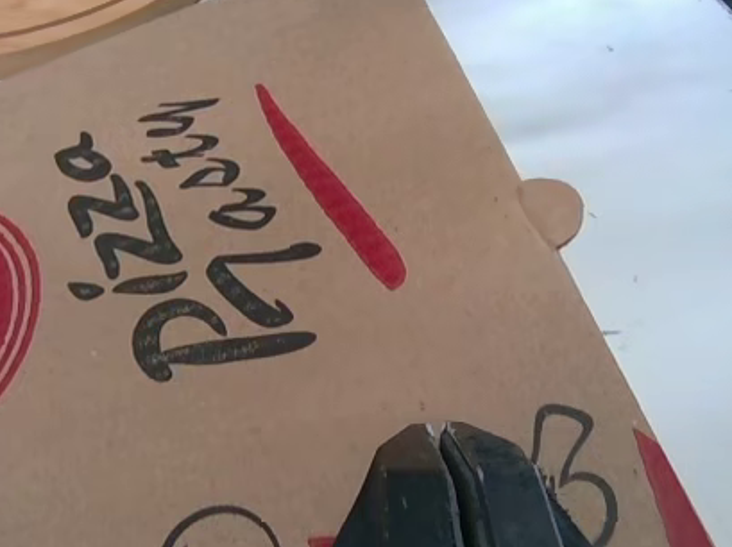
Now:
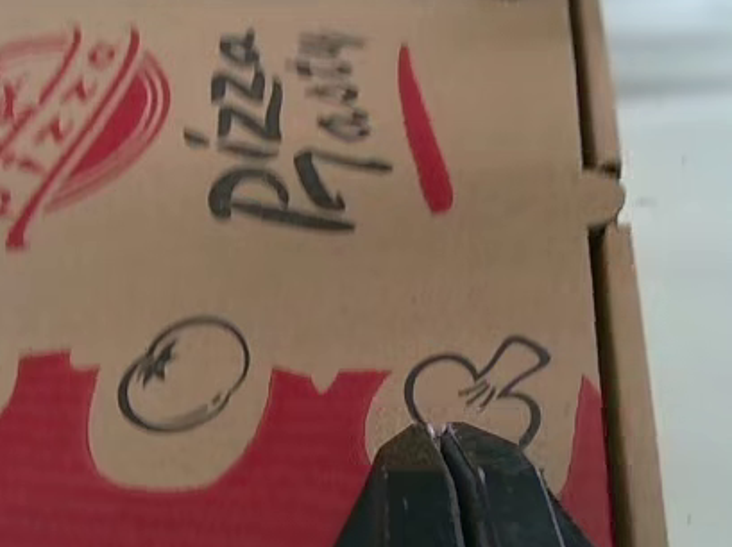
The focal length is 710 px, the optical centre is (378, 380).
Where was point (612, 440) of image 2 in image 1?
moved
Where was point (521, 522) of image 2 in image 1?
on the gripper
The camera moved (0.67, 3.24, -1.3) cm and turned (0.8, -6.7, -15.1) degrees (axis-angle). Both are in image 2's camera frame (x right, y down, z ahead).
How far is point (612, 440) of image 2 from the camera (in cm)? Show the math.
Match in image 1: it moved, so can't triangulate
Depth ≈ 11.3 cm
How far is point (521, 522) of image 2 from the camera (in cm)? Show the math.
Match in image 1: it moves with the camera, so can't triangulate
Depth ≈ 6.9 cm
